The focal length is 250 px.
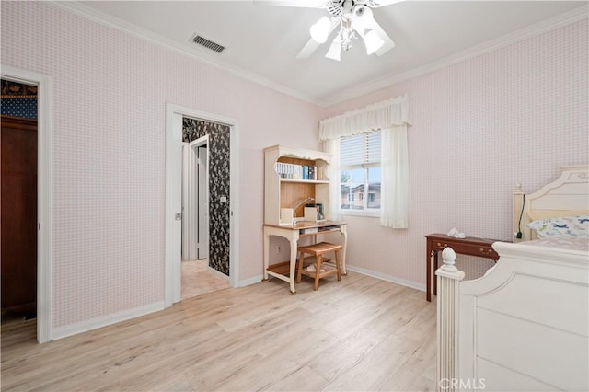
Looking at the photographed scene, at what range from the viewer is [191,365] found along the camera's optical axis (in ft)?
5.58

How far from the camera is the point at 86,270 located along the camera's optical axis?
2.13m

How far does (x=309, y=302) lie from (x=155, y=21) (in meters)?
3.11

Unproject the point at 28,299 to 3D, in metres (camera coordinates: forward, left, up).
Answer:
(2.40, 2.55, -0.99)

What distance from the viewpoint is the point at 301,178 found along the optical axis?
3.71 metres

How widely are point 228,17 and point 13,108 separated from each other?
7.32 feet

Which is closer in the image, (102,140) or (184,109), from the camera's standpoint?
(102,140)

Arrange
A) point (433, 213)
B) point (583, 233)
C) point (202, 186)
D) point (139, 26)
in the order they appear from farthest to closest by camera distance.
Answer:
point (202, 186) → point (433, 213) → point (139, 26) → point (583, 233)

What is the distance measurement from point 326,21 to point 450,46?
1.64 meters

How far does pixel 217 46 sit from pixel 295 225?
220 cm

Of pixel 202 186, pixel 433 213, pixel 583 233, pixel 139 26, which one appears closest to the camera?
pixel 583 233

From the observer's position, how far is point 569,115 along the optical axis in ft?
7.14

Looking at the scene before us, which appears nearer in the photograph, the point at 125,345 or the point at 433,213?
the point at 125,345

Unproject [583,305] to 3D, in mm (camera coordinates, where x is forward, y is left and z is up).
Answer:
(855, -985, -372)

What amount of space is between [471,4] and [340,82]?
1668 millimetres

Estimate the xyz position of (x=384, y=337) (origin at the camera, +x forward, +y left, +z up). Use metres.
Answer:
(2.03, -0.73, -1.14)

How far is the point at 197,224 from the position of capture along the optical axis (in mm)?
4496

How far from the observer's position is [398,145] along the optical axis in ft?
10.5

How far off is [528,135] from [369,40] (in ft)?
5.91

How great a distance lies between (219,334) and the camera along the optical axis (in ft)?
6.81

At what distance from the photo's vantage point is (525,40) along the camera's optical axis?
7.79ft

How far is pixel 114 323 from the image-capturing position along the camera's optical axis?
224cm

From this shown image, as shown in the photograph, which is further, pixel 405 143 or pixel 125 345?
pixel 405 143
